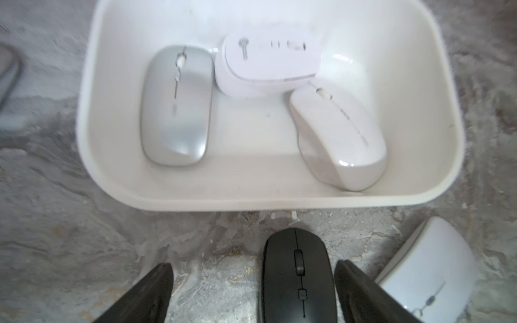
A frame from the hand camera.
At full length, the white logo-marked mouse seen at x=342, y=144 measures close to 9.9 centimeters.
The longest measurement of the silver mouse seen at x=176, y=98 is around 10.3 centimeters.
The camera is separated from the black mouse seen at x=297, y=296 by 12.9 centimeters.
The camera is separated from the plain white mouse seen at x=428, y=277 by 14.4 centimeters.
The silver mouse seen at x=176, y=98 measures 5.8 centimeters across.
